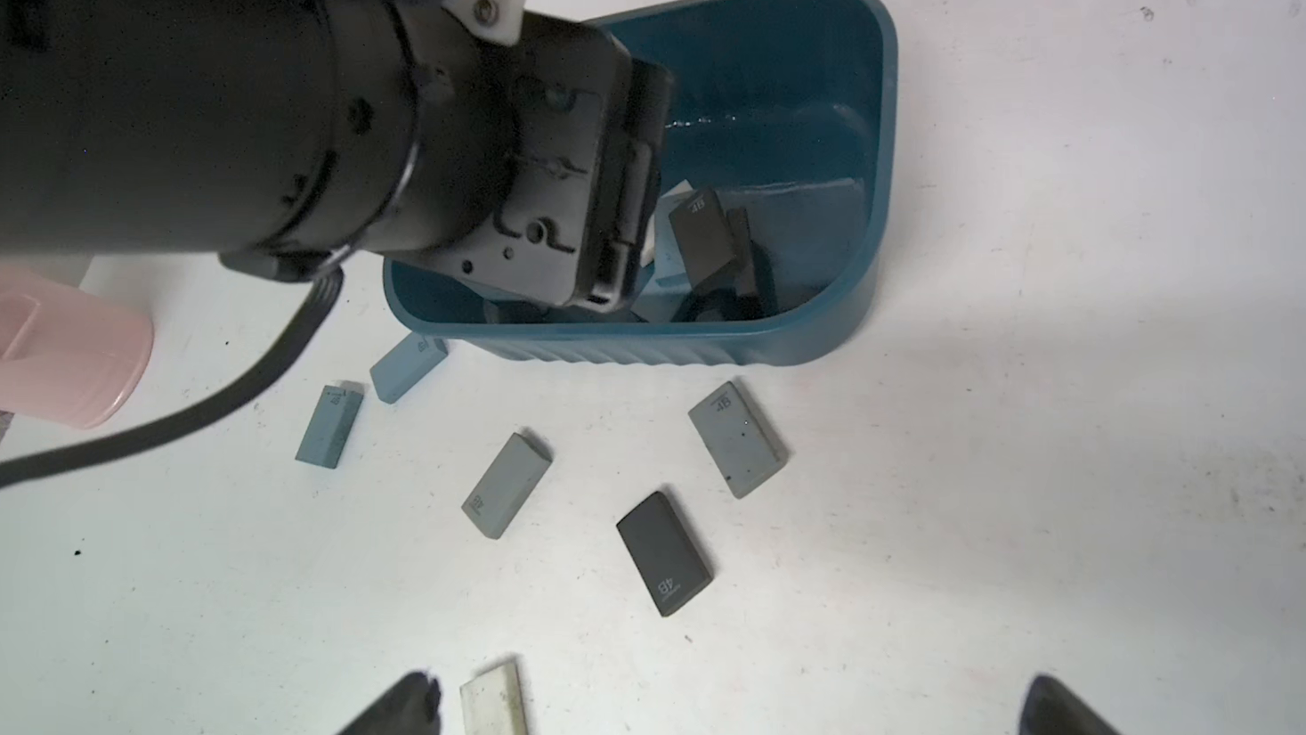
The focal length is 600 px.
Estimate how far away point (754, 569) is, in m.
0.256
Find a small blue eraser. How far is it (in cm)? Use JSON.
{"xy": [334, 413], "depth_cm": 35.8}
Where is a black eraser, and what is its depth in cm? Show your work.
Location: (654, 536)
Endpoints: (635, 506), (688, 599)
Size in the image = √((688 - 635)² + (599 - 506)²) = 107 px
Real size ≈ 4.5 cm
Distance = focal length · real size / size in the image = 600 · 4.5 / 107 = 25.2 cm
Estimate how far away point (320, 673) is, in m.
0.311
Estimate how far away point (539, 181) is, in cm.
15.9
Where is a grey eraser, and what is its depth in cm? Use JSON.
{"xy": [512, 477], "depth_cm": 30.3}
